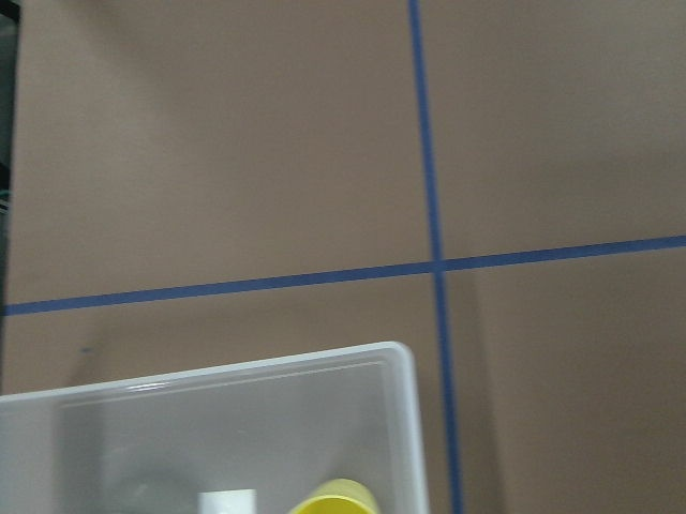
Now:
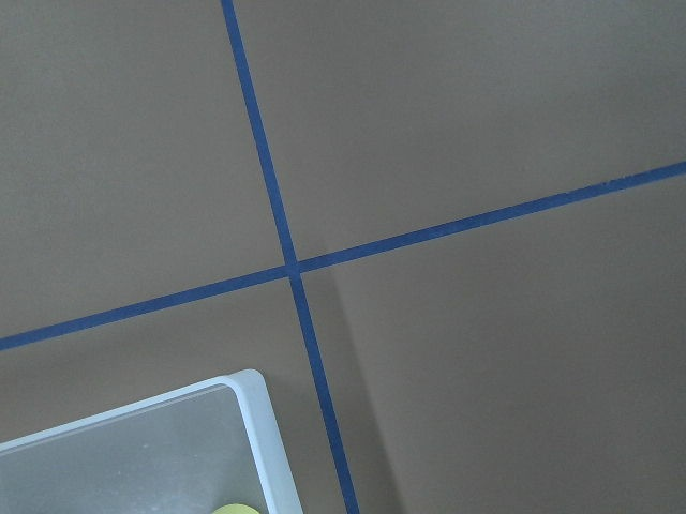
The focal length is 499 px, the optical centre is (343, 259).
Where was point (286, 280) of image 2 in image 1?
[430, 275]
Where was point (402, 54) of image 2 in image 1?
[568, 90]
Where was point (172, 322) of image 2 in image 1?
[317, 294]
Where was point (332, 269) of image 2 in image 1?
[474, 272]
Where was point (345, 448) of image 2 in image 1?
[460, 442]
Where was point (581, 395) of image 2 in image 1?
out of view
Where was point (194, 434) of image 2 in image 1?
[320, 401]
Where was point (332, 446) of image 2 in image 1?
[448, 438]
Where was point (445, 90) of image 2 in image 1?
[604, 128]
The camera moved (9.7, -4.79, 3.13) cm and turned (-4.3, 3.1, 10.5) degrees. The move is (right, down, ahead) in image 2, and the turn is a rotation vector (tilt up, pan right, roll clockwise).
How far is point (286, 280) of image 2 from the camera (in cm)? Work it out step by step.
Same point in image 1: (430, 275)
Lens distortion: small
With the camera's turn undone = (430, 275) rotated by (4.3, -3.1, -10.5) degrees = (401, 224)
Disparity in x = 401 − 286 = 115 px
Pixels from centre = 401 − 343 = 58 px
Depth = (focal length × move right − pixels from centre × move ahead) ÷ disparity = (499 × 9.7 − 58 × 3.13) ÷ 115 = (4840.3 − 181.54) ÷ 115 = 4658.76 ÷ 115 = 40.5 cm
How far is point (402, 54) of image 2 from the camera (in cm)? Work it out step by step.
Same point in image 1: (568, 90)
Lens distortion: small
With the camera's turn undone = (568, 90) rotated by (4.3, -3.1, -10.5) degrees = (505, 15)
Disparity in x = 505 − 402 = 103 px
Pixels from centre = 505 − 343 = 162 px
Depth = (focal length × move right − pixels from centre × move ahead) ÷ disparity = (499 × 9.7 − 162 × 3.13) ÷ 103 = (4840.3 − 507.06) ÷ 103 = 4333.24 ÷ 103 = 42.1 cm
